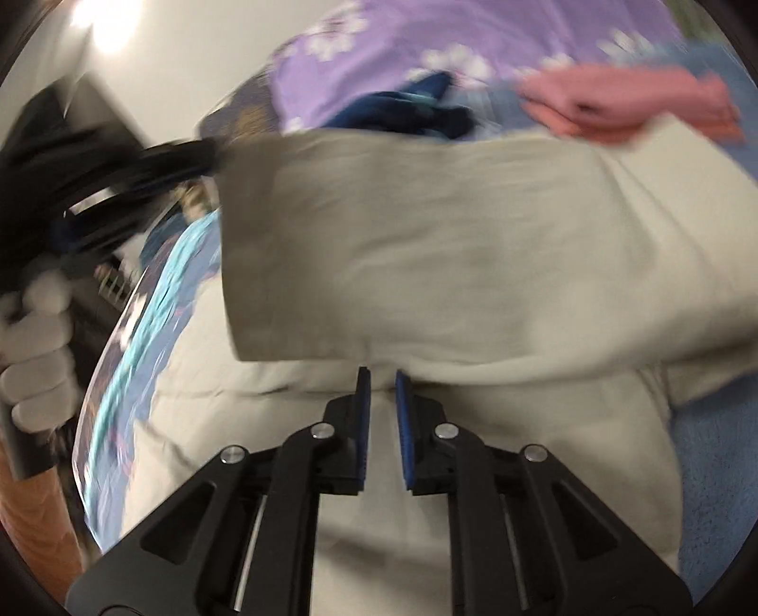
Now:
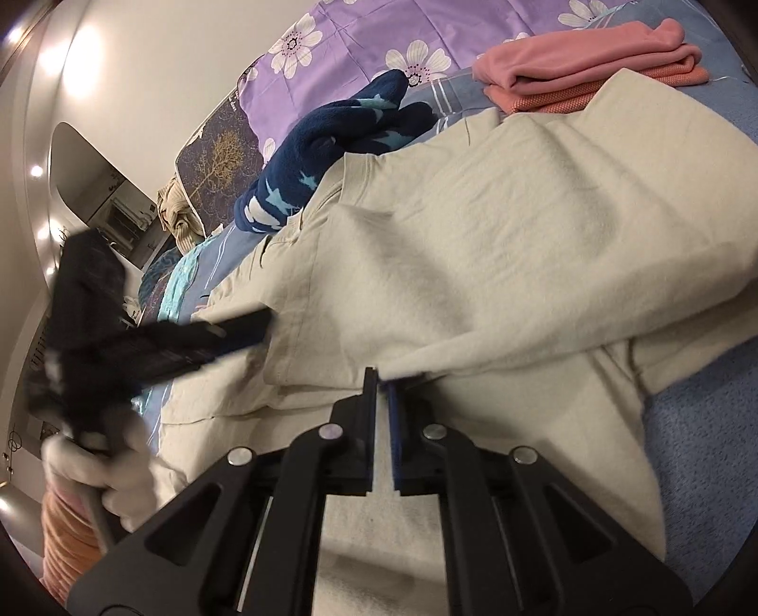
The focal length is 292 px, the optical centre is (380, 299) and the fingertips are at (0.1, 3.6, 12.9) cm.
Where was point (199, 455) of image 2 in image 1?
[201, 429]
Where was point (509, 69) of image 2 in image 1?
[565, 95]
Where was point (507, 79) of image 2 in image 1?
[564, 105]
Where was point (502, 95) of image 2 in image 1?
[551, 116]
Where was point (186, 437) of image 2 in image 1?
[186, 409]
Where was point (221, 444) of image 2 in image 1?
[229, 420]
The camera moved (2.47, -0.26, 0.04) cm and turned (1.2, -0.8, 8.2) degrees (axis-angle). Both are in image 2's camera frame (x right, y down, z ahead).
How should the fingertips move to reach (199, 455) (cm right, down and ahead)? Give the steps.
Match in image 1: (201, 429)
Lens distortion: too large to triangulate
Depth by eye: about 17.1 cm
Right of the camera: about -14.1 cm
Down from the camera: about 12.2 cm
From the fingertips = (right, down, depth) - fingertips = (-14.1, 12.2, 17.1) - (0.1, 3.6, 12.9) = (-14.2, 8.6, 4.2) cm
Would closing now pinch that exact spot? no
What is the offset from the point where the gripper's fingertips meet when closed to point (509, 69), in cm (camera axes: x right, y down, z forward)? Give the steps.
Match in image 1: (565, 95)
Lens distortion: too large to triangulate
Depth by eye: about 12.9 cm
Right of the camera: about 8.3 cm
Down from the camera: about -14.8 cm
From the fingertips = (right, down, depth) - fingertips = (8.3, -14.8, 12.9) - (0.1, 3.6, 12.9) = (8.2, -18.4, 0.0) cm
Would closing now pinch that exact spot? no
